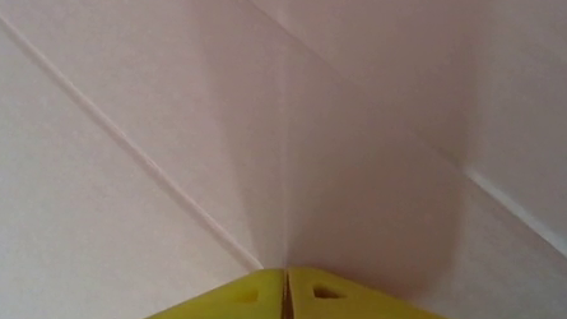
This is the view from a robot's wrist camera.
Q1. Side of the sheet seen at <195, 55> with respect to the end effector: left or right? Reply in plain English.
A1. In the photo, the sheet seen at <195, 55> is found to the left of the gripper.

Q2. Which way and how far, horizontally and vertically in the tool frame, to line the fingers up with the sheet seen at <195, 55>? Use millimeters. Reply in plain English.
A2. Aligning the claw with the sheet seen at <195, 55> in the gripper's own frame takes 17 mm left and 39 mm up.

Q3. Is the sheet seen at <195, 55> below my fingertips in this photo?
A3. No.

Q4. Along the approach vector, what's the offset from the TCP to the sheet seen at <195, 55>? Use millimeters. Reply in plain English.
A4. To be level with the sheet seen at <195, 55>, the gripper must still advance 22 mm.

